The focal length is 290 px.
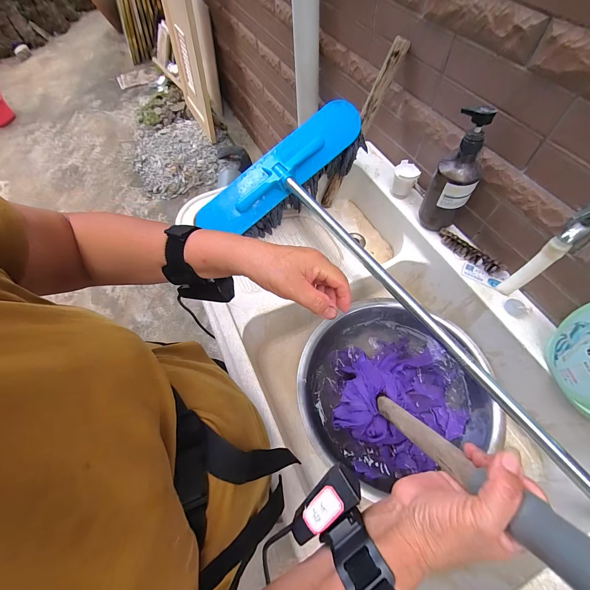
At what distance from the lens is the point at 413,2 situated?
564 millimetres

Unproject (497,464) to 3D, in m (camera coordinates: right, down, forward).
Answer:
(0.154, 0.129, 0.220)

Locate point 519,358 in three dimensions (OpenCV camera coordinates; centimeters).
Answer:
(44.7, 12.6, 57.5)

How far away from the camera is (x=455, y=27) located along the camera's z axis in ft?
1.660

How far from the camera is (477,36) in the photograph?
0.484 meters

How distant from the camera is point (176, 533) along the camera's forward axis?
0.192m

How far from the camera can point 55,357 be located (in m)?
0.176

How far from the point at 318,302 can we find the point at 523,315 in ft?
1.697

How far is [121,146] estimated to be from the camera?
234.2cm

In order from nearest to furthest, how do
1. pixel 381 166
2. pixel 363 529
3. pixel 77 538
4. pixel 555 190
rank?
pixel 77 538, pixel 363 529, pixel 555 190, pixel 381 166

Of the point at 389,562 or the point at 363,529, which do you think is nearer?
the point at 389,562

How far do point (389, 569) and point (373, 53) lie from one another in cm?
94.5

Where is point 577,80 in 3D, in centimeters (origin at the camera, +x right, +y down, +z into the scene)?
(39.3, -29.8, 40.1)

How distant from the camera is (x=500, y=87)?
0.494 meters

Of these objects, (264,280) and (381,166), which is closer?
(264,280)

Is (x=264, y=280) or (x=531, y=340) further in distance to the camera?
(x=531, y=340)

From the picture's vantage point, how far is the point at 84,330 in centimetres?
20.2

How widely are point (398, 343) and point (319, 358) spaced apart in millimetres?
206

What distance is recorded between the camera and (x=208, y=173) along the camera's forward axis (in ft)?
6.779

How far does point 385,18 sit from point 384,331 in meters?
0.701

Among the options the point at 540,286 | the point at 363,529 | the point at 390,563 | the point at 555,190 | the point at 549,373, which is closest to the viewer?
the point at 390,563

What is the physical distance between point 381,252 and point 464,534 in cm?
68.4

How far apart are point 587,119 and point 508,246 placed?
9.50 inches
